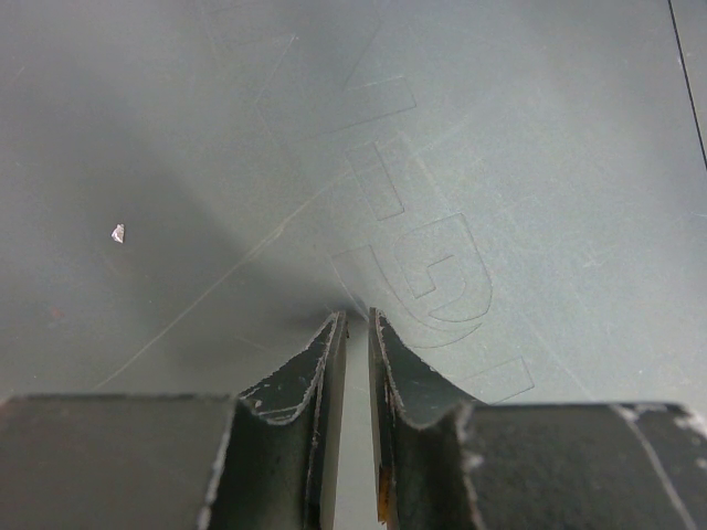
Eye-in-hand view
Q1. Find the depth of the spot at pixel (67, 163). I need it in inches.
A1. Roughly 5.3in.

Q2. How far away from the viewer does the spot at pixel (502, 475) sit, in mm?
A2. Around 30mm.

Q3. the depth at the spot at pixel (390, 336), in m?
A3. Its depth is about 0.120m.

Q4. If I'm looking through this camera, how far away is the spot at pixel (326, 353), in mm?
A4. I'd say 104mm.

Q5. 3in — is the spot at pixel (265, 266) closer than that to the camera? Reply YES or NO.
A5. NO

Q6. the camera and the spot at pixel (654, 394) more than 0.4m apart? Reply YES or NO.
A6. NO

